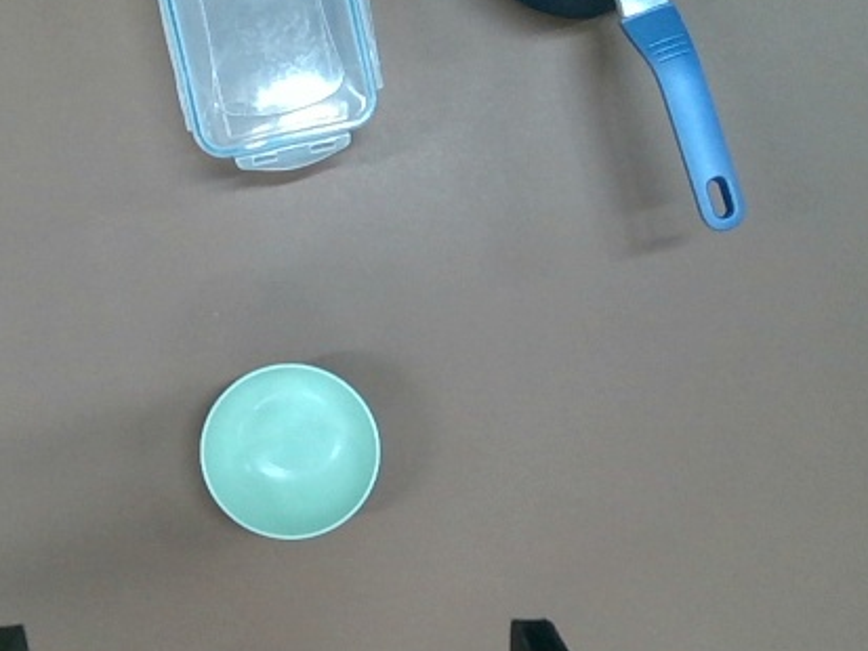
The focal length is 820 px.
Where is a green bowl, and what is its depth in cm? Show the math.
Location: (288, 433)
Opposite edges: (228, 389), (352, 514)
Size in the image = √((352 − 228)² + (514 − 389)²) = 176 px
Actual size ≈ 13.4 cm
Depth = focal length × actual size ÷ size in the image = 820 × 13.4 ÷ 176 = 62.4 cm
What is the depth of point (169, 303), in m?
0.641
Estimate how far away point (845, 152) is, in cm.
63.4
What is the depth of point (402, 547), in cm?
66.6
